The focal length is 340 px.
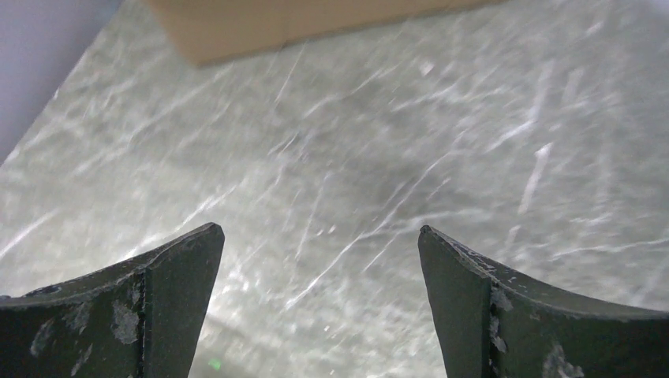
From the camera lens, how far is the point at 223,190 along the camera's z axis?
1.154 feet

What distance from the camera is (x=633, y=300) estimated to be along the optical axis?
414 mm

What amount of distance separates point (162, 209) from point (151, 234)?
0.027 m

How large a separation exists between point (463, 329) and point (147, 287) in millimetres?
88

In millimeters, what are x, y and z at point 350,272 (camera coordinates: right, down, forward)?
(18, 86, 363)

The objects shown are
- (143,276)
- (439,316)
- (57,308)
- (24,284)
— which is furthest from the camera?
(24,284)

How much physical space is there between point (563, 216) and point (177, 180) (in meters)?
0.447

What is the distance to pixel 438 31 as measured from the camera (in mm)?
414

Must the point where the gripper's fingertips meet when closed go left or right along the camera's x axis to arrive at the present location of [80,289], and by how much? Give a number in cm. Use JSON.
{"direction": "left", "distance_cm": 5.0}

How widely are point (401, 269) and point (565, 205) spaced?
0.736ft

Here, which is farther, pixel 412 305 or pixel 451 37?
pixel 451 37

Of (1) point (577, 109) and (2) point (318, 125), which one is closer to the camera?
(2) point (318, 125)

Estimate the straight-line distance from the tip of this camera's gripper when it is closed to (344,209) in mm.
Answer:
221

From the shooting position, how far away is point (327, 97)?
381 millimetres

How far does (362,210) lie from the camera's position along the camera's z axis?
372mm

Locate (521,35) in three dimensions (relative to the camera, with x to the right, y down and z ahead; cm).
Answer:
(24.1, -20.0, 43.3)

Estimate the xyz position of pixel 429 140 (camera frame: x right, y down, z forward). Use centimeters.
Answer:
(11.1, -5.9, 39.5)

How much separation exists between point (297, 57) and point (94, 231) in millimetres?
274

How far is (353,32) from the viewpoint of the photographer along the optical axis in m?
0.395

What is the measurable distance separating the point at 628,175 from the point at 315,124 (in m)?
0.409

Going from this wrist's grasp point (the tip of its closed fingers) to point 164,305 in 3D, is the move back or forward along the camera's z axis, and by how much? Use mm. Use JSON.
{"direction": "back", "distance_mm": 51}

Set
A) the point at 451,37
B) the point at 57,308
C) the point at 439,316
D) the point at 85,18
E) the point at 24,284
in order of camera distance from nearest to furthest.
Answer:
the point at 57,308 < the point at 439,316 < the point at 24,284 < the point at 85,18 < the point at 451,37

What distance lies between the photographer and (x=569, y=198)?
416 mm

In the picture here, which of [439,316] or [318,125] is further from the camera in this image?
[318,125]

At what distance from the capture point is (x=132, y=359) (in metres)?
0.083

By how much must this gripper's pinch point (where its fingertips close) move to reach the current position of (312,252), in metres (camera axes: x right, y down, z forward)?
(-0.016, 0.047, 0.209)

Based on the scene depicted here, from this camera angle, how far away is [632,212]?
0.429 m
